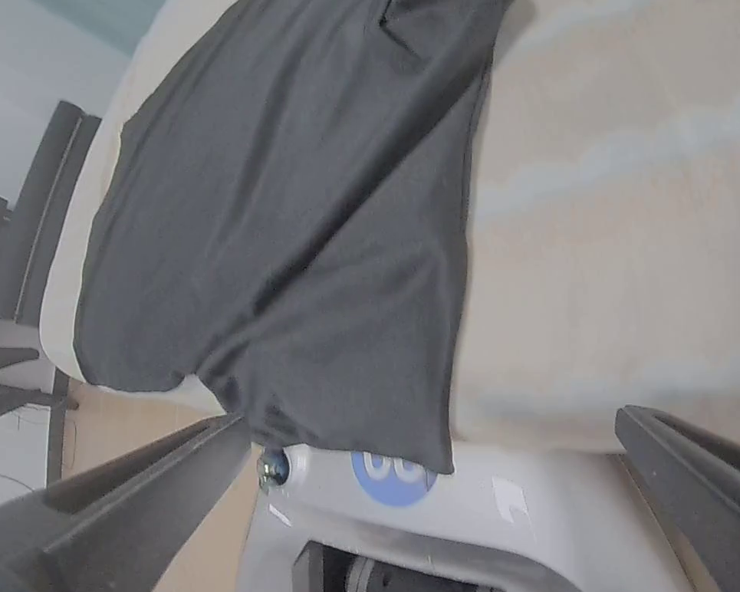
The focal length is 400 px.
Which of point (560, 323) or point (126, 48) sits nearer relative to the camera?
point (560, 323)

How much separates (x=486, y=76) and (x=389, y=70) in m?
0.062

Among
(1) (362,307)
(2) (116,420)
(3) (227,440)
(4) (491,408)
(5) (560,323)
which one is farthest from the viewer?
(2) (116,420)

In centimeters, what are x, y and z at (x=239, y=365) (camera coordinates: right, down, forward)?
(-7.3, 4.0, 22.3)

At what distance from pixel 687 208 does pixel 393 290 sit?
0.111 meters

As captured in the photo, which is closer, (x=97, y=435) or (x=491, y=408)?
(x=491, y=408)

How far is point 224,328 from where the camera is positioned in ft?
0.769

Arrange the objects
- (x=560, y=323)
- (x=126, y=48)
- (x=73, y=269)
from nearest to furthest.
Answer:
(x=560, y=323) < (x=73, y=269) < (x=126, y=48)

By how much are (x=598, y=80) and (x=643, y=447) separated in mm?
130

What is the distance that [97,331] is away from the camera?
42.2cm

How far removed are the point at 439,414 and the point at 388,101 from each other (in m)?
0.149

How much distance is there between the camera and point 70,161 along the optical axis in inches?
72.04

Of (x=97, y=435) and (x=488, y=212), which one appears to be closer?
(x=488, y=212)

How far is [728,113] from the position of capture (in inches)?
3.54

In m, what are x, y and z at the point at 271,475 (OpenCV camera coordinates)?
(-0.107, 0.195, 0.421)

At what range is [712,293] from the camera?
0.304ft

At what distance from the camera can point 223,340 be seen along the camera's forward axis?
235 mm

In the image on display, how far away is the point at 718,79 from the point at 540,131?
2.78 inches

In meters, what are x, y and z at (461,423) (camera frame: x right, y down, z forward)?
(0.035, 0.051, 0.154)

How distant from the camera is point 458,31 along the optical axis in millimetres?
161

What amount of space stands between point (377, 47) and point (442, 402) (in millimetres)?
193

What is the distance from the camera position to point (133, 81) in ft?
2.391

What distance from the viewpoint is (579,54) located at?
129 mm
